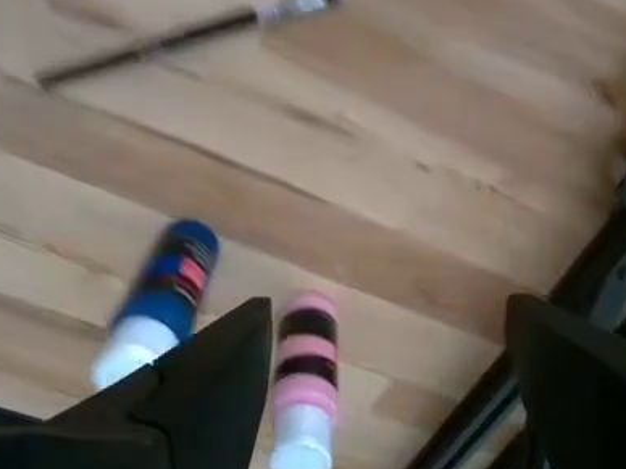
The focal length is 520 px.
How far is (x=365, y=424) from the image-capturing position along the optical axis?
35.2 centimetres

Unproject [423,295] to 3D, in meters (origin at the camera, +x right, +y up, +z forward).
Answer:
(0.064, -0.035, 0.298)

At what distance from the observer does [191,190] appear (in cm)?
27.0

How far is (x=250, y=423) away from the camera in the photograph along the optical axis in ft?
0.293

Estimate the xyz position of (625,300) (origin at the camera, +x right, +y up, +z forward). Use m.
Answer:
(0.167, -0.035, 0.268)

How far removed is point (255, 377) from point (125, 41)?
195mm

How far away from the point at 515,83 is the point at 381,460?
0.271 metres

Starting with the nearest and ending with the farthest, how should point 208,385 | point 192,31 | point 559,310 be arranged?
point 208,385 → point 559,310 → point 192,31

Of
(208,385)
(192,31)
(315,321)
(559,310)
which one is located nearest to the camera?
(208,385)

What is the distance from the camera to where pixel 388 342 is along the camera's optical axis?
1.037ft

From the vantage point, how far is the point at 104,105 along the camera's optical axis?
25.0 cm

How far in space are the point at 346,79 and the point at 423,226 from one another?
0.288ft

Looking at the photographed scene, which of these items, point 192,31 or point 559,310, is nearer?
point 559,310

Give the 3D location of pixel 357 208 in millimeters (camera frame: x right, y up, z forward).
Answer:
(24, 14, 272)

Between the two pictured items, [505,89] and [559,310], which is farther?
[505,89]

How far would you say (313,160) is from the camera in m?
0.259

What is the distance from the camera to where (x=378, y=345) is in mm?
318

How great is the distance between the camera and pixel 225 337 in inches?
3.31

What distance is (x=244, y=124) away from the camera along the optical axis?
9.91 inches

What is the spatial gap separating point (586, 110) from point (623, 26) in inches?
1.55

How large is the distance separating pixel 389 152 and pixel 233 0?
99 mm

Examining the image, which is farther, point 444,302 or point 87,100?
point 444,302

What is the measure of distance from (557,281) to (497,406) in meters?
0.088
